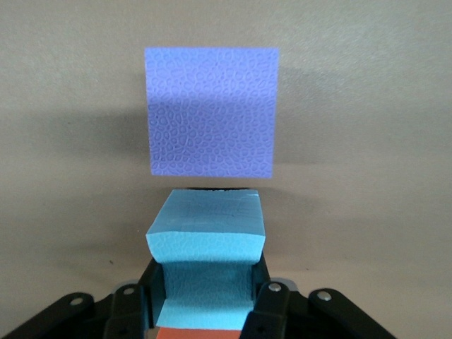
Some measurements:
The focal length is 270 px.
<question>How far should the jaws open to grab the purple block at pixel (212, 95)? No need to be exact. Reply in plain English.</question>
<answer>56 millimeters, roughly.</answer>
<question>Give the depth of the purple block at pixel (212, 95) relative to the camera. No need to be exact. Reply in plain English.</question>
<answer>Depth: 118 millimeters.</answer>
